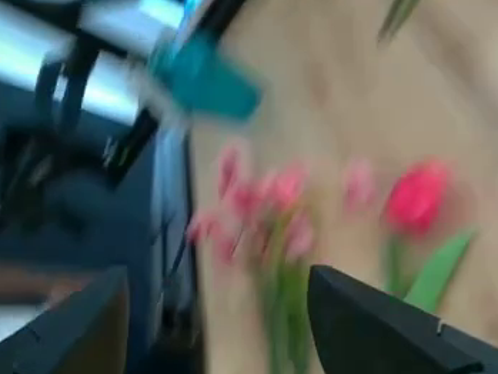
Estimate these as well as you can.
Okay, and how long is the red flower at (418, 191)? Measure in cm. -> 4.9 centimeters
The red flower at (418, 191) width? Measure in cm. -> 3.4 centimeters
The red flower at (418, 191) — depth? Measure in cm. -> 30.6 centimeters
